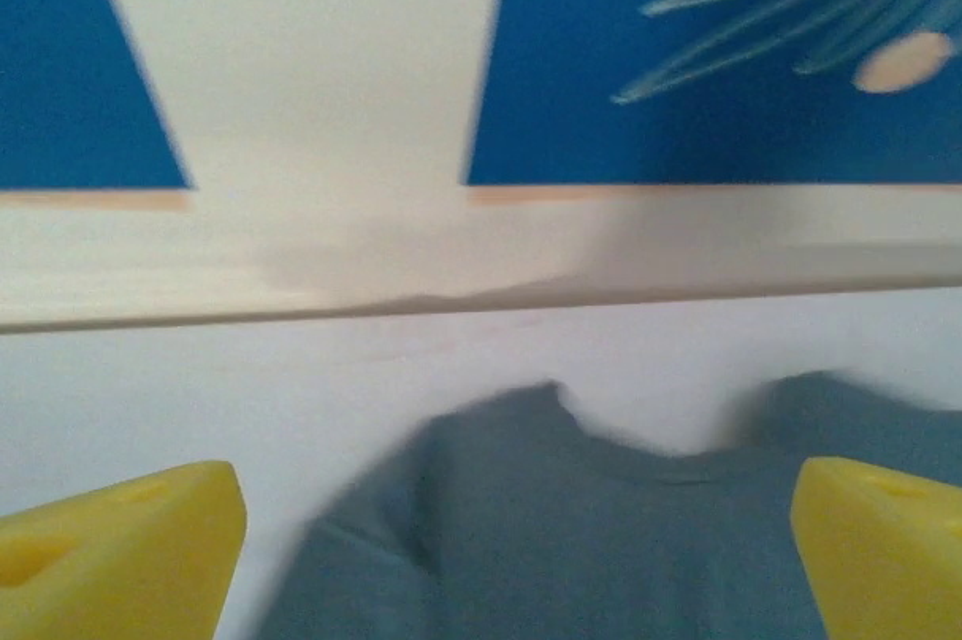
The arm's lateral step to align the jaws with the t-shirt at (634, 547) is 6 cm right.
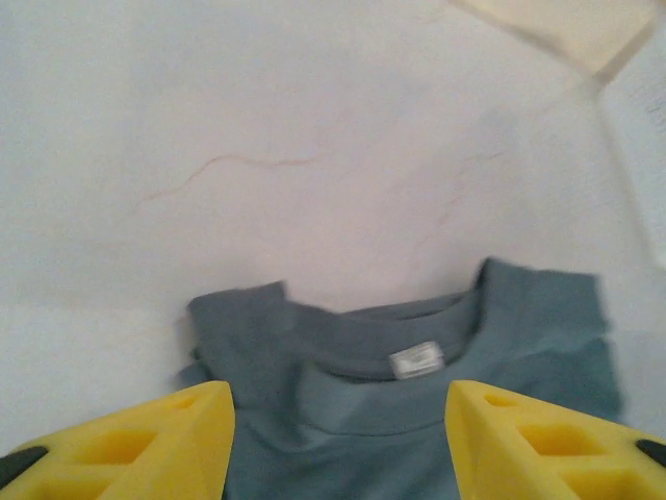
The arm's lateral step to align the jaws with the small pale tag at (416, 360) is 4 cm right.
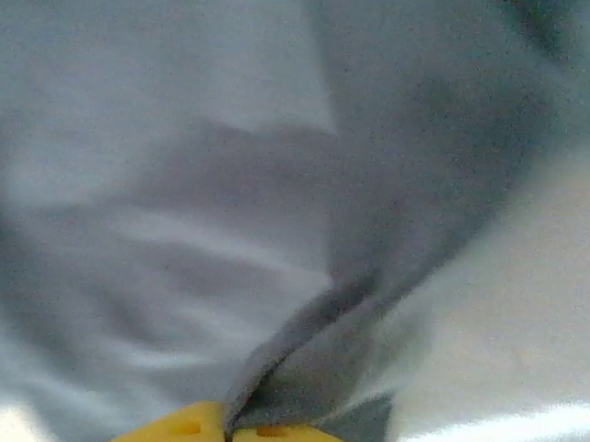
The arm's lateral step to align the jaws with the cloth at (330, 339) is 2 cm right.
